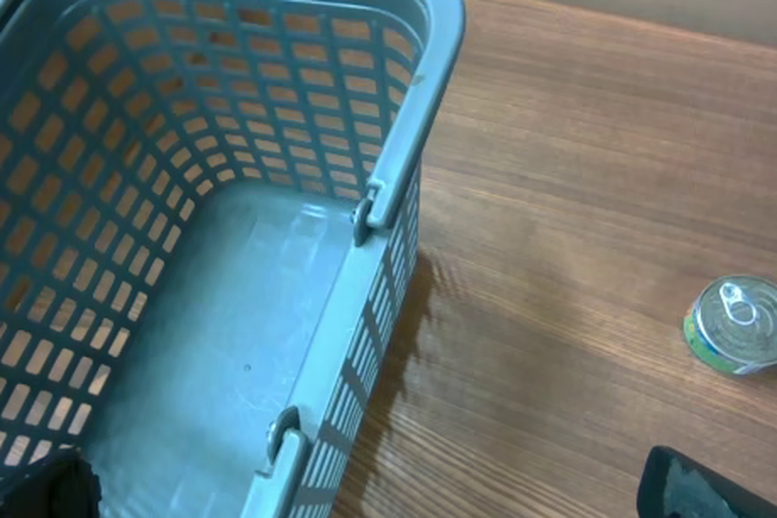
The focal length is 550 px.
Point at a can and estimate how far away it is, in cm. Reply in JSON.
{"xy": [743, 325], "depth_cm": 42.9}
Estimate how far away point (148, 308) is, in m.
0.519
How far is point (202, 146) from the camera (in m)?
0.513
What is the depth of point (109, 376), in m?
0.495
